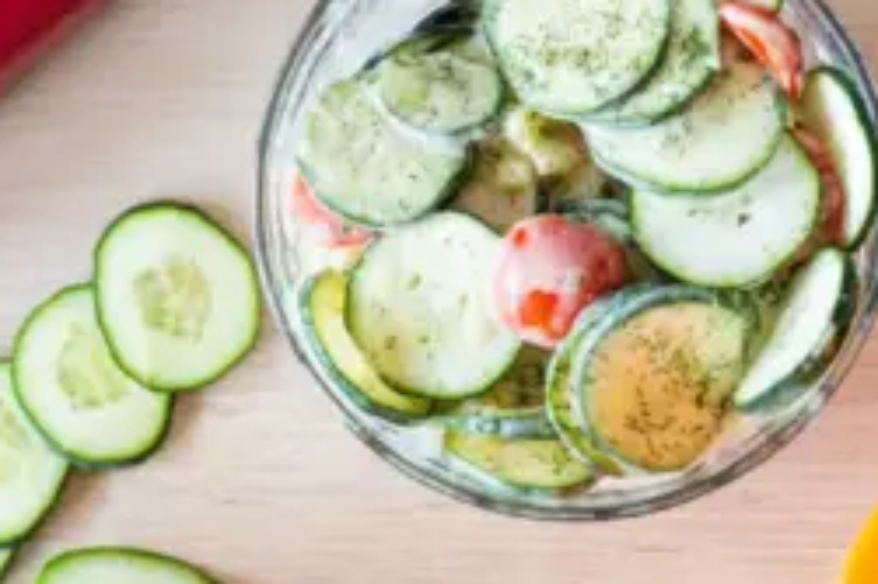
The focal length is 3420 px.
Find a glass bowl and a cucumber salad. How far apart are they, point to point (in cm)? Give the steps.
Glass bowl: at (397, 12), depth ≈ 84.1 cm
Cucumber salad: at (585, 211), depth ≈ 81.5 cm
Difference across the image ≈ 6.8 cm
Depth difference = 84.1 - 81.5 = 2.6 cm
Straight-line distance = √(difference across the image² + depth difference²) = √(6.8² + 2.6²) = 7.3 cm
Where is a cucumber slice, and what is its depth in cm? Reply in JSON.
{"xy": [701, 138], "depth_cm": 79.3}
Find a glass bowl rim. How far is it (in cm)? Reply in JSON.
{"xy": [876, 239], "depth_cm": 81.5}
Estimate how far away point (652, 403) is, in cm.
79.2
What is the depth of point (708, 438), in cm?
80.2
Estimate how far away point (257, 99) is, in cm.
86.3
